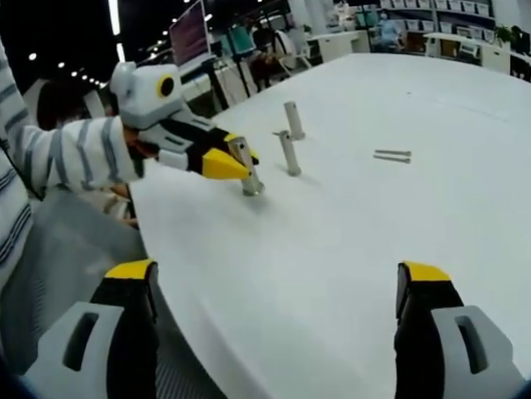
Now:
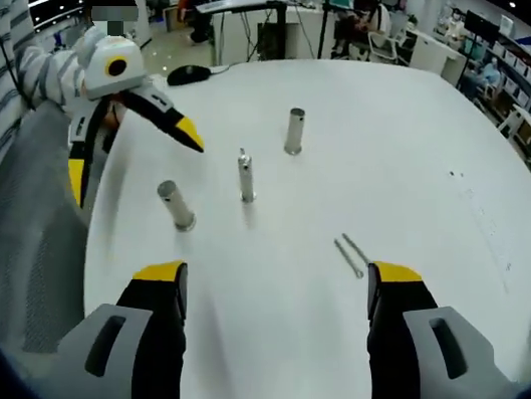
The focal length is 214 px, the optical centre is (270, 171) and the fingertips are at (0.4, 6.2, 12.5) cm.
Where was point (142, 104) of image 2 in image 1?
[184, 129]
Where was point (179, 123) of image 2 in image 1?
[226, 137]
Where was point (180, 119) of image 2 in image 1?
[226, 135]
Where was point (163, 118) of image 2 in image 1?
[209, 137]
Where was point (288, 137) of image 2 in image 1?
[291, 126]
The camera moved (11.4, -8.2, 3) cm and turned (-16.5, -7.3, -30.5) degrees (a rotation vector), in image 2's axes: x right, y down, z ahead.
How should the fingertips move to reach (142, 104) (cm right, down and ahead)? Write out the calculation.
Same point in image 1: (184, 129)
Lens distortion: too large to triangulate
Estimated depth ≈ 22.0 cm
Right of the camera ≈ -15.9 cm
Down from the camera ≈ -8.4 cm
Offset = (right, down, depth) − fingertips = (-15.9, -8.4, 22.0) − (0.4, 6.2, 12.5) = (-16.3, -14.6, 9.5) cm
Between the fingers? no
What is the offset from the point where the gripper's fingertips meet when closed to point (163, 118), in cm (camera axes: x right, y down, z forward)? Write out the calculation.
Same point in image 1: (209, 137)
Lens distortion: too large to triangulate
Estimated depth ≈ 22.8 cm
Right of the camera ≈ -12.9 cm
Down from the camera ≈ -6.5 cm
Offset = (right, down, depth) − fingertips = (-12.9, -6.5, 22.8) − (0.4, 6.2, 12.5) = (-13.3, -12.7, 10.3) cm
Between the fingers? no
